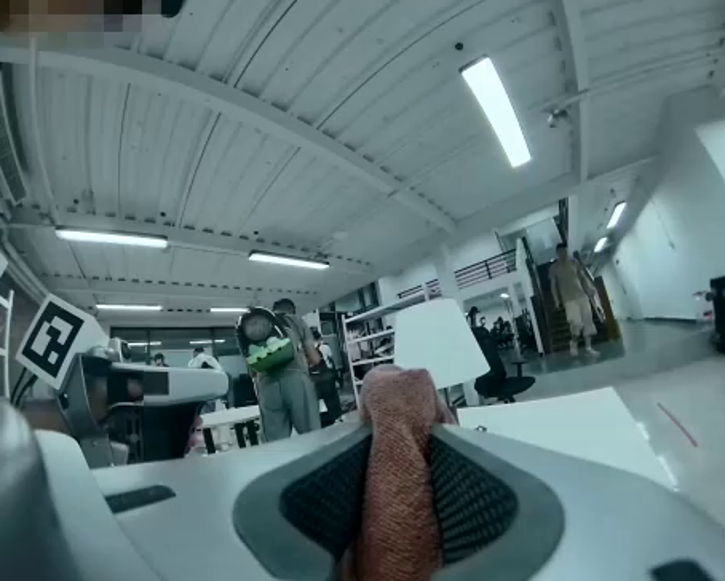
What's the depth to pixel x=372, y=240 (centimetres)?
Close to 399.4 centimetres.
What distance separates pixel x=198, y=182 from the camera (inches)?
Somewhere near 86.4 inches.
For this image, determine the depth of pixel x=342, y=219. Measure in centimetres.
The depth is 330.9 centimetres.
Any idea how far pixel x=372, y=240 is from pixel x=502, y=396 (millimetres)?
They're about 2999 millimetres apart.
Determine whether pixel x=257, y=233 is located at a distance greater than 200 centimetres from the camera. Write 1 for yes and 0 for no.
1
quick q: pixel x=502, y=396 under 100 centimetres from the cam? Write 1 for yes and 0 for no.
0
